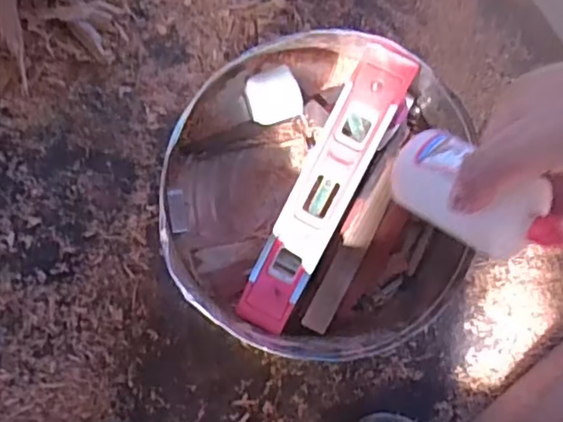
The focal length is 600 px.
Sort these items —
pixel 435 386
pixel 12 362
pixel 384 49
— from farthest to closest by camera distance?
pixel 435 386 → pixel 12 362 → pixel 384 49

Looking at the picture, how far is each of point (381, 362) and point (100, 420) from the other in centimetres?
23.7

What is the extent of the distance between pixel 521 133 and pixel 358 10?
0.240 m

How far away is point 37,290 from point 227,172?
0.577 ft

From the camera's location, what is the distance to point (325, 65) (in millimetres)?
482

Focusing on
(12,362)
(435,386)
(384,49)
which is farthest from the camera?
(435,386)

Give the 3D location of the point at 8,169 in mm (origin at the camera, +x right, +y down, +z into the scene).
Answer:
(-211, -32, 465)

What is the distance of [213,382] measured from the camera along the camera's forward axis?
1.626ft

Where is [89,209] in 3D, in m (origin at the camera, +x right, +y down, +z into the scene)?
(-0.152, -0.002, 0.476)

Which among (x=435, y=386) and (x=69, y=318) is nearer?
(x=69, y=318)

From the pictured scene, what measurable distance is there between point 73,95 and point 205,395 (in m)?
0.263

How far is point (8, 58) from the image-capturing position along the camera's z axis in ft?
1.496

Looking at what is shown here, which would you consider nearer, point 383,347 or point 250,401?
point 383,347

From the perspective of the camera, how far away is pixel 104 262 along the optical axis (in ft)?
1.572

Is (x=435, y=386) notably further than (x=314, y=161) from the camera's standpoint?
Yes

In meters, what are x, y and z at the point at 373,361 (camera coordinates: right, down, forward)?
(0.079, 0.129, 0.515)

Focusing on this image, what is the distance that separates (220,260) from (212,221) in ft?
0.106

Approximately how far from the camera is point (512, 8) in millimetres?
506

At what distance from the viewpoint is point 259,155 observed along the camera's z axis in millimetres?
479

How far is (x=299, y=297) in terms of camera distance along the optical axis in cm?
46.2

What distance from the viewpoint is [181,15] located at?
1.559ft

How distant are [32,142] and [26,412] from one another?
0.697 ft

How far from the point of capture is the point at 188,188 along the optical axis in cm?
47.5
